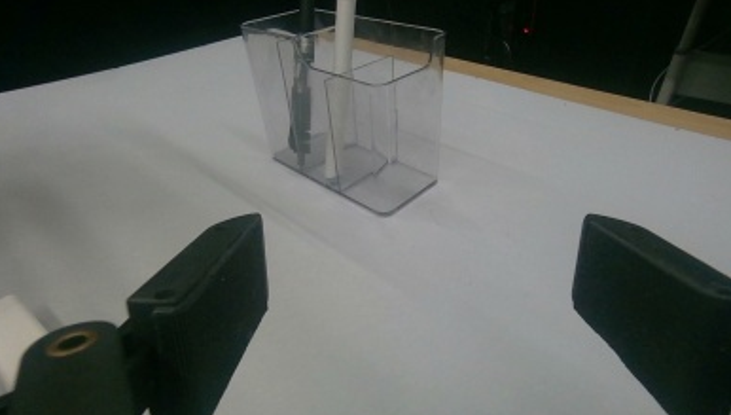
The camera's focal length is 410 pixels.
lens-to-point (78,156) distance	14.0 inches.
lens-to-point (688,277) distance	2.5 inches.
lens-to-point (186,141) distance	14.5 inches.
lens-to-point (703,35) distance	52.6 inches.
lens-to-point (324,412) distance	6.4 inches.
